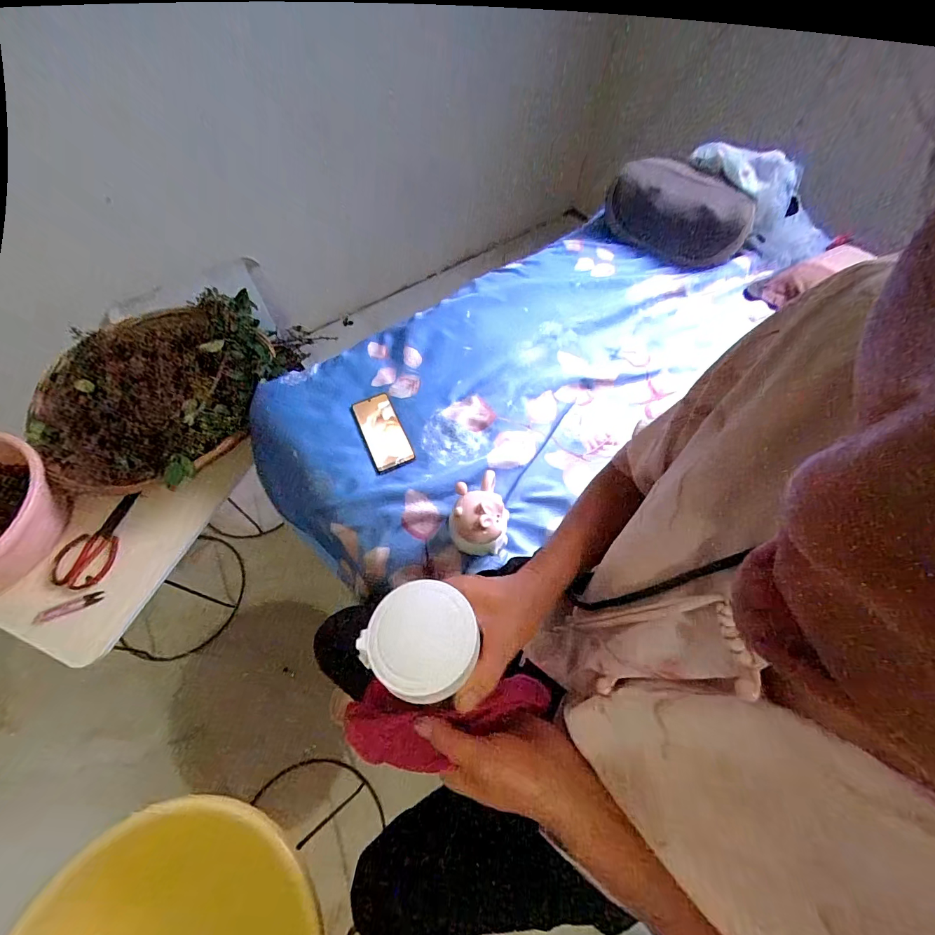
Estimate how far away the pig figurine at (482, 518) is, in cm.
65.5
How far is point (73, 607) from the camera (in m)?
0.726
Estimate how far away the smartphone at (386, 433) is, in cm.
76.5
